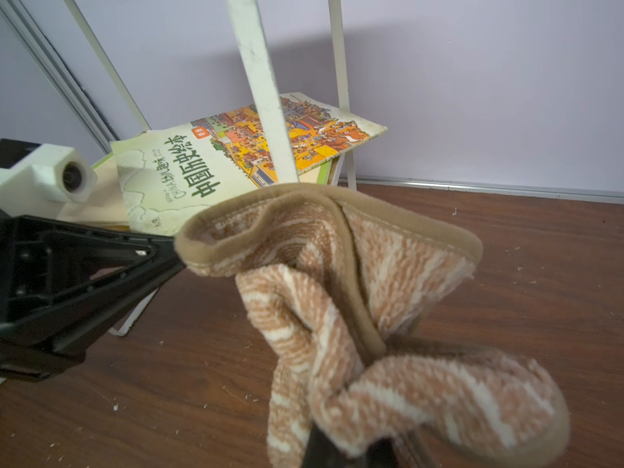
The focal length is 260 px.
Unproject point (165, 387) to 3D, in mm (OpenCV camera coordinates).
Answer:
(-166, 164, 315)

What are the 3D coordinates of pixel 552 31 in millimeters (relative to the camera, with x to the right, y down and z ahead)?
(306, -241, 308)

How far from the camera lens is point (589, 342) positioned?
26.4cm

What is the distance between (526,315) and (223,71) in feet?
1.901

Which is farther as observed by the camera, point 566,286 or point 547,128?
point 547,128

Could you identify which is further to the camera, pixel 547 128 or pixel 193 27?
pixel 193 27

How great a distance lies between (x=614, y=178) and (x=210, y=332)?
65.1 centimetres

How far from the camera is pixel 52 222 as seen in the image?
167 millimetres

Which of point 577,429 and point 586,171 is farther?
point 586,171

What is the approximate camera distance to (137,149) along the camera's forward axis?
285 mm

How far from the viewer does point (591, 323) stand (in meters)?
0.277

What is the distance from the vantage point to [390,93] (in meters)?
0.417

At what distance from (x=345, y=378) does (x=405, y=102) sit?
44.6 cm

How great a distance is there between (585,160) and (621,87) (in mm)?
100

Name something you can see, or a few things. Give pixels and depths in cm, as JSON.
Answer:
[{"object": "small red label", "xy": [200, 131], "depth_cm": 29.6}, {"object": "book", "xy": [165, 178], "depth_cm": 24.4}]

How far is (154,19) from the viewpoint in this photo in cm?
46.5

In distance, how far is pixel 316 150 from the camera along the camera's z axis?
23.2cm

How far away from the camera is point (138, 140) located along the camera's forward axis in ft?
0.981
